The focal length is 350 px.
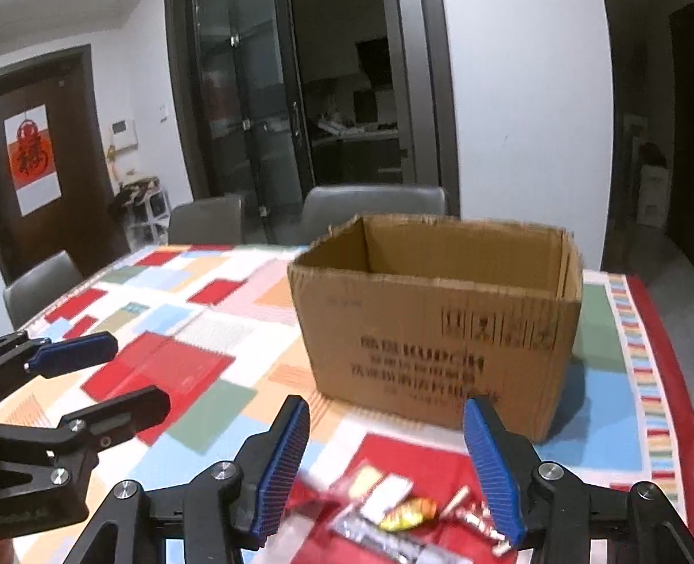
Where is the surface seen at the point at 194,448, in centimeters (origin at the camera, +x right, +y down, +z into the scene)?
(-16.5, 17.0, 31.9)

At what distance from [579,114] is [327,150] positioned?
9.241 ft

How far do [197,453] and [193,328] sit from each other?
273mm

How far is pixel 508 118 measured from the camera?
3.536 feet

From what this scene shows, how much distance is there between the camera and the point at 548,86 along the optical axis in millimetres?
948

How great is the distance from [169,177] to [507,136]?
1.96m

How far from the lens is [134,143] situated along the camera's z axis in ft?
6.66

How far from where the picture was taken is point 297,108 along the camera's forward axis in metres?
1.54

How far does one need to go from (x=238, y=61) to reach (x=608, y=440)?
2.05 meters

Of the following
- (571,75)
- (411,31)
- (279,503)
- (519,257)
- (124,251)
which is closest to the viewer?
(279,503)

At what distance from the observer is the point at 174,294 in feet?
2.25

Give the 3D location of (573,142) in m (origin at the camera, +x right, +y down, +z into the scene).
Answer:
(0.779, -0.516, 0.997)

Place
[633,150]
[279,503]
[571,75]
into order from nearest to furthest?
1. [279,503]
2. [571,75]
3. [633,150]

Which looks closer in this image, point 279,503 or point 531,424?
point 279,503

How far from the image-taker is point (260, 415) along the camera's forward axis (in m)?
0.35

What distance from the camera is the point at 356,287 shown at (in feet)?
0.87

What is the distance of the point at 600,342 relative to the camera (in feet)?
1.15

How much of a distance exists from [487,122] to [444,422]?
3.839 ft

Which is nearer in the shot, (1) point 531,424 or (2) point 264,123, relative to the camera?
(1) point 531,424

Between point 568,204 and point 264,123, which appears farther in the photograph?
point 264,123

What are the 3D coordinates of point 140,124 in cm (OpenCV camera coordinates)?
(-143.0, -108.2, 195.4)

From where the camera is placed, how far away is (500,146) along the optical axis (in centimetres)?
114.4

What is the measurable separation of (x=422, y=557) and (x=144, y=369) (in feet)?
1.49
